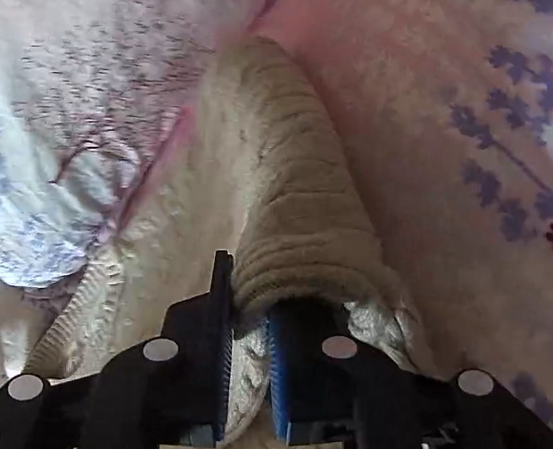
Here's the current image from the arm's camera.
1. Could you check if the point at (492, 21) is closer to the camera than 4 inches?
no
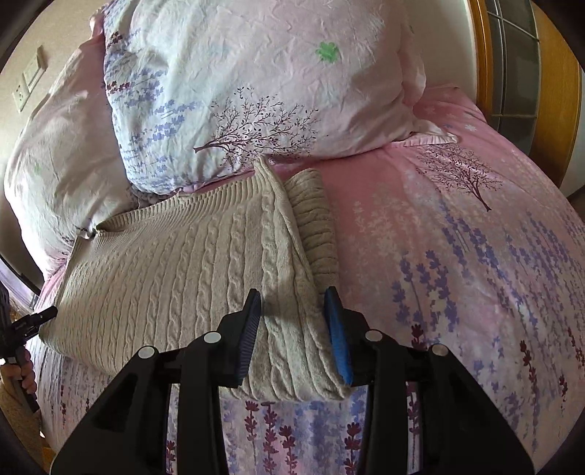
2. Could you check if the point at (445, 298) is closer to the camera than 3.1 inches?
no
